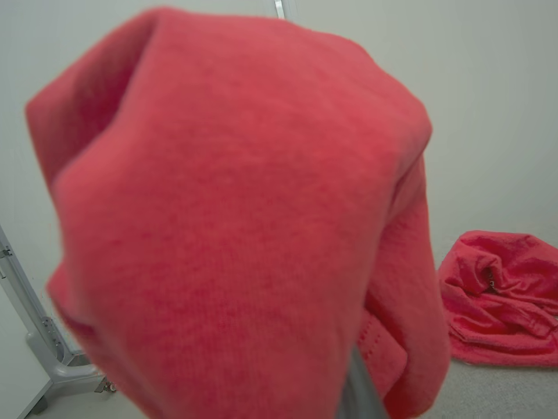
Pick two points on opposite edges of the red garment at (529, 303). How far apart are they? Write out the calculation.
True span ~ 13.2 cm
Endpoints: (526, 365), (533, 236)
Span in the image = sqrt((533 - 526)**2 + (365 - 236)**2) = 129 px
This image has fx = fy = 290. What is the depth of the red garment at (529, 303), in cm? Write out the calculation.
Distance from the camera = focal length * true span / span in the image = 290 * 13.2 / 129 = 29.7 cm
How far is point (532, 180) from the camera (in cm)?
84.3
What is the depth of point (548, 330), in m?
0.264
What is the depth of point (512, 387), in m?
0.250
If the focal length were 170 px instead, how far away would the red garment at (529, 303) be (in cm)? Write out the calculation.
Distance from the camera = focal length * true span / span in the image = 170 * 13.2 / 129 = 17.4 cm
